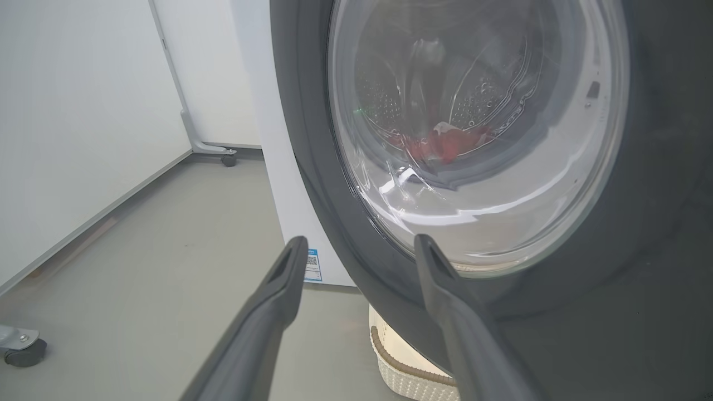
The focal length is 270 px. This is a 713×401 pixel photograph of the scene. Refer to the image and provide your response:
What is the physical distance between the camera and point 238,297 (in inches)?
21.80
